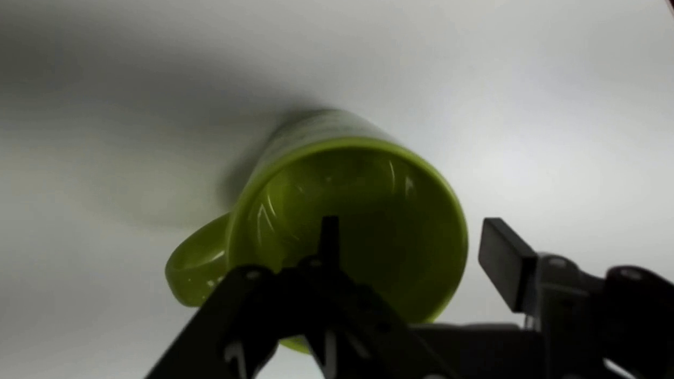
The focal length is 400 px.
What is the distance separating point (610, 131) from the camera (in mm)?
232

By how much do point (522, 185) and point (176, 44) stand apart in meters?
0.210

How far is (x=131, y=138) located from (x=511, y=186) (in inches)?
8.61

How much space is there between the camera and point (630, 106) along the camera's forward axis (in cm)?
22.8

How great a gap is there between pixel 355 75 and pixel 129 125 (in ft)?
0.403

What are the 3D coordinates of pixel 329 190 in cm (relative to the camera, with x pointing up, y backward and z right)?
(-0.1, -22.3, -0.4)

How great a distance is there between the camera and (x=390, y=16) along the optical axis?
20.3 cm

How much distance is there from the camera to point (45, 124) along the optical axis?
0.680ft

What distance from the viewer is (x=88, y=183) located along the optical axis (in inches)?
8.62

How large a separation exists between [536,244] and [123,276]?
258mm

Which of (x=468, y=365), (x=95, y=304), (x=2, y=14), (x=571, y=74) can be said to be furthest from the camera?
(x=95, y=304)

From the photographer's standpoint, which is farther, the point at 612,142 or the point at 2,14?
the point at 612,142

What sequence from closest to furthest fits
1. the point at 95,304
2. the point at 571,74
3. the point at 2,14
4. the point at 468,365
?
the point at 468,365
the point at 2,14
the point at 571,74
the point at 95,304

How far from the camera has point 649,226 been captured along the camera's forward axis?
10.05 inches

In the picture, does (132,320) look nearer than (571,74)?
No

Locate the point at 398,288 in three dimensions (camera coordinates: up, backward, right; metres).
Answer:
(-0.045, -0.180, 0.028)

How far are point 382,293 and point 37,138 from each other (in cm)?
19.4

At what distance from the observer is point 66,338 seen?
24.8 centimetres

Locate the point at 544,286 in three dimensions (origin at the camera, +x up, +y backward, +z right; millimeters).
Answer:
(-25, -103, 54)

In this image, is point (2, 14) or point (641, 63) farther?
point (641, 63)

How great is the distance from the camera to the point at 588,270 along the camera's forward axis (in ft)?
0.863

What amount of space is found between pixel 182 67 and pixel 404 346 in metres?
0.182

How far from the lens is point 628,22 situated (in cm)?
21.3
